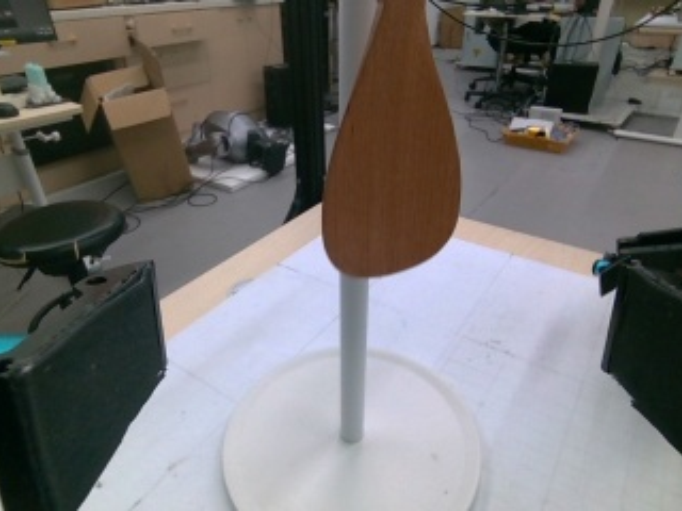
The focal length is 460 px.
Camera-to-point (629, 156) range? Measure in metres. A rough figure will do. -> 2.8
Which is farther out, point (158, 405) or point (489, 124)? -> point (489, 124)
Under 1.6 metres from the camera, point (205, 94)? -> no
What's the distance between point (523, 345) and point (158, 405)? Measure in metres. A rough figure will do. -> 0.4
Quick check: how far is point (461, 122) from point (205, 94)? Measure in metres. A rough figure will do. -> 1.9
How far does the camera sit from point (203, 162)? Measure in metres. A rough figure will do. -> 2.6
Of the two, point (523, 345) and point (461, 122), which is closest to the camera? -> point (523, 345)
